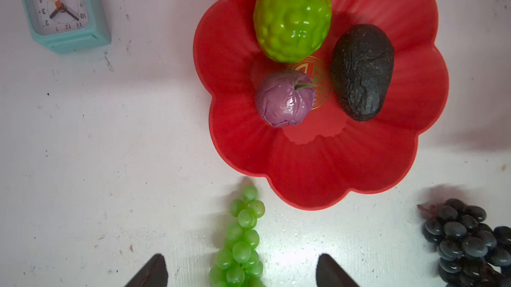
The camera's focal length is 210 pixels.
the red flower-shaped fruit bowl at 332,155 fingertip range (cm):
19.0
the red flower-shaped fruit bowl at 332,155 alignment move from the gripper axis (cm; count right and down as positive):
[10.8, 3.0]
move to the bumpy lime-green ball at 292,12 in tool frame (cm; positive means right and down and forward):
[4.6, -10.4, 15.2]
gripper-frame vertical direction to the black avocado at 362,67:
up
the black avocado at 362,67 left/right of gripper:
right
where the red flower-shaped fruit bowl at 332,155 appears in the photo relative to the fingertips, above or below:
above
